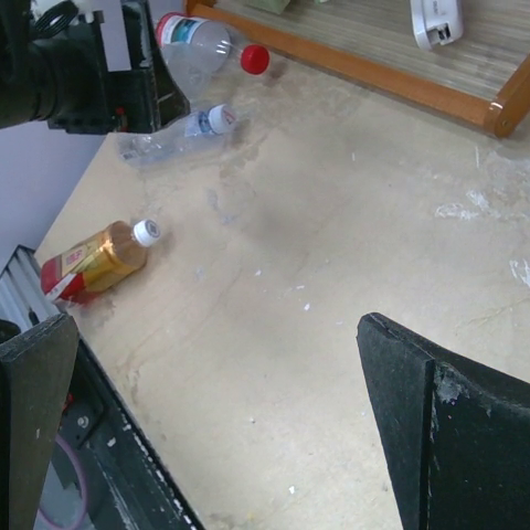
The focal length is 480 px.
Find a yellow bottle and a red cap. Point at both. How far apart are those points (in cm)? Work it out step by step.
Yellow bottle: pixel (106, 258), depth ≈ 58.4 cm
Red cap: pixel (255, 55), depth ≈ 54.5 cm
Offset across the image ≈ 29.3 cm
Depth offset = 58.4 - 54.5 = 3.9 cm
Straight-line distance = sqrt(offset across the image^2 + depth offset^2) = sqrt(29.3^2 + 3.9^2) = 29.6 cm
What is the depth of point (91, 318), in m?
0.66
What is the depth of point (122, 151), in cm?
66.4
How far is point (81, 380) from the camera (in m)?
0.62
